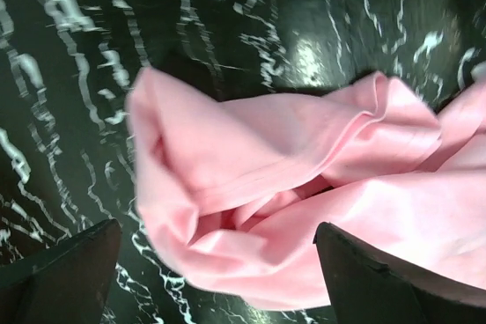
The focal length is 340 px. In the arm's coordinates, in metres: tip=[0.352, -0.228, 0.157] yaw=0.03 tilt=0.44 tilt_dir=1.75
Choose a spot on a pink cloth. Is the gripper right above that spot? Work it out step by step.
Pink cloth: at (234, 174)
Where the gripper would land: (230, 153)
Error right in the picture ≈ 0.004 m
Error up in the picture ≈ -0.015 m
Picture right, in the arm's axes = (cos(yaw), sin(yaw)) = (cos(0.03), sin(0.03)) = (1.000, 0.030)
Picture up, in the arm's axes = (-sin(yaw), cos(yaw)) = (-0.030, 1.000)
Move = error right × picture right + error up × picture up = 0.004 × (1.000, 0.030) + (-0.015) × (-0.030, 1.000) = (0.004, -0.015) m
New position = tip + move = (0.352, -0.228) + (0.004, -0.015) = (0.356, -0.243) m
Length of the move = √(0.004² + (-0.015)²) = 0.016 m
Lined up (within 0.02 m)? 0.016 < 0.02, so yes
